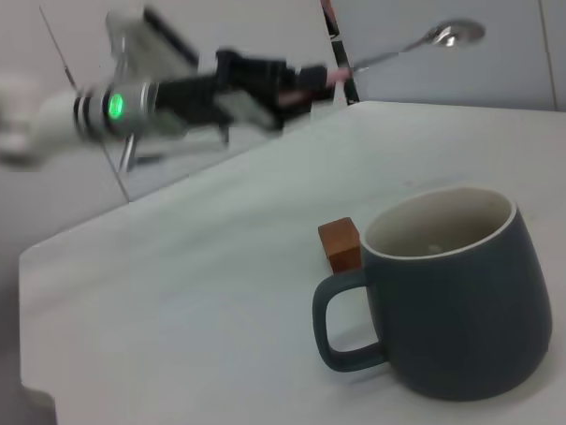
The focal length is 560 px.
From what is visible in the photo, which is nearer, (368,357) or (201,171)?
(368,357)

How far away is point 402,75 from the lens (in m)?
0.867

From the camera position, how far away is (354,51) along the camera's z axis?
37.49 inches

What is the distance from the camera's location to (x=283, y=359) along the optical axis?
1.264 ft

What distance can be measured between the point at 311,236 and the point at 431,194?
0.220 m

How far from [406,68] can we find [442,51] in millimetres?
86

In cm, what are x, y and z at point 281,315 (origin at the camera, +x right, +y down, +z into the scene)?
(-0.1, 8.0, 43.6)

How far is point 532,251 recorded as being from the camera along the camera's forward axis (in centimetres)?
29.8

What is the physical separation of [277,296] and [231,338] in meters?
0.056

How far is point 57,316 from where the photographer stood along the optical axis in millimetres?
565

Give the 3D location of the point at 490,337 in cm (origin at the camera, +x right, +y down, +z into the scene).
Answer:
(10.5, 6.3, 28.7)

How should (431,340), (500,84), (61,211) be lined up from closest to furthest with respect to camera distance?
(431,340) → (500,84) → (61,211)

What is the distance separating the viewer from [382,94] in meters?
0.934

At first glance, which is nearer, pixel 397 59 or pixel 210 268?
pixel 210 268

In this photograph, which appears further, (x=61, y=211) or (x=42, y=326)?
(x=61, y=211)

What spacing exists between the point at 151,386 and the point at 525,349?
252 millimetres

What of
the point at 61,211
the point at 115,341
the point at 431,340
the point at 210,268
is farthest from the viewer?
the point at 61,211

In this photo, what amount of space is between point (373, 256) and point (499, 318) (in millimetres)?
69

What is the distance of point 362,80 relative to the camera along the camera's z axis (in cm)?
96.5

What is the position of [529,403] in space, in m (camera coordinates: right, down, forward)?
(0.125, 0.097, 0.287)

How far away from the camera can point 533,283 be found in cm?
29.1

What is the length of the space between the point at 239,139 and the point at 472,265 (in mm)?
688

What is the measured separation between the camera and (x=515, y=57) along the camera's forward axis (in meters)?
0.669
